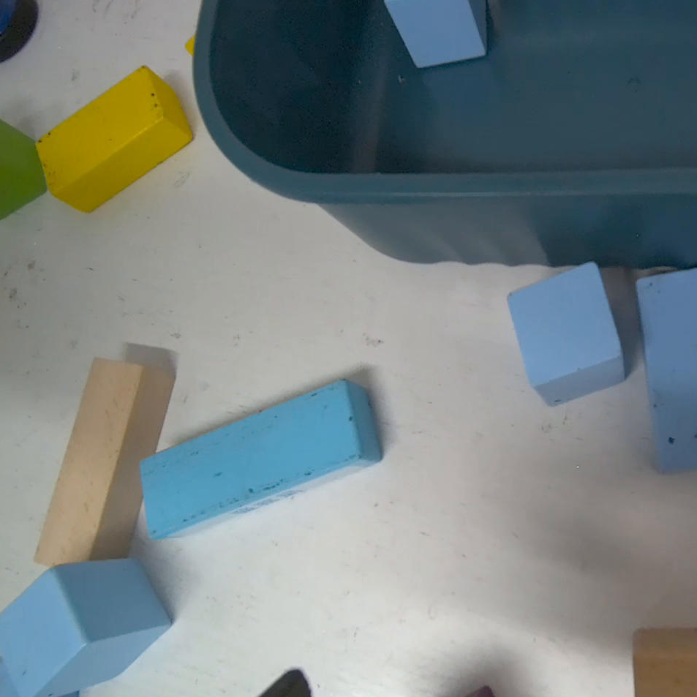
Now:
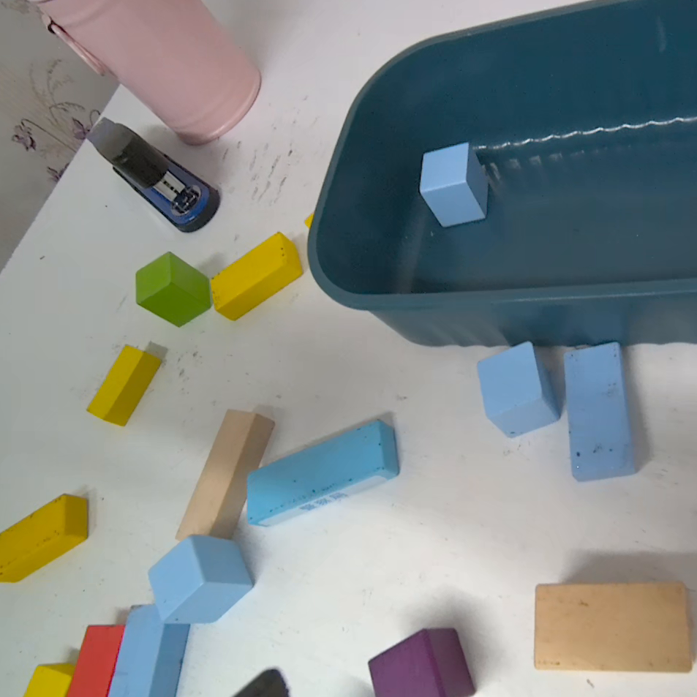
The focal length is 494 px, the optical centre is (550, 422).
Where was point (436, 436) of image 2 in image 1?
[435, 401]
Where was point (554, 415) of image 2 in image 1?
[623, 374]
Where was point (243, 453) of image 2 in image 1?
[130, 429]
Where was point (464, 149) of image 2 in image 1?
out of view
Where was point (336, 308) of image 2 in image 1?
[261, 196]
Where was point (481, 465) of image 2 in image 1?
[509, 447]
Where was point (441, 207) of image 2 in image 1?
[414, 33]
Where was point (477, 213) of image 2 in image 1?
[475, 46]
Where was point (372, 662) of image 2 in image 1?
out of view
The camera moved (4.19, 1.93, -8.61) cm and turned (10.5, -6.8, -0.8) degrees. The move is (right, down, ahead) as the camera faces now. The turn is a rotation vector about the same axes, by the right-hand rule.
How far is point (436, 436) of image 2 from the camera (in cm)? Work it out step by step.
Same point in image 1: (435, 401)
Lens distortion: small
Corrected for the turn = (435, 401) rotated by (-10.5, 6.8, 0.8) degrees = (495, 490)
Shift in x = 495 - 436 = 59 px
Pixels from centre = 495 - 550 = -55 px
Depth = (focal length * move right - pixels from centre * move ahead) / shift = (494 * 4.19 - (-55) * (-8.61)) / 59 = (2069.86 - 473.55) / 59 = 1596.31 / 59 = 27.1 cm
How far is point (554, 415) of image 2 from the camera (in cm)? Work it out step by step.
Same point in image 1: (623, 374)
Lens distortion: small
Corrected for the turn = (623, 374) rotated by (-10.5, 6.8, 0.8) degrees = (684, 466)
Shift in x = 684 - 554 = 130 px
Pixels from centre = 684 - 550 = 134 px
Depth = (focal length * move right - pixels from centre * move ahead) / shift = (494 * 4.19 - 134 * (-8.61)) / 130 = (2069.86 - (-1153.74)) / 130 = 3223.6 / 130 = 24.8 cm
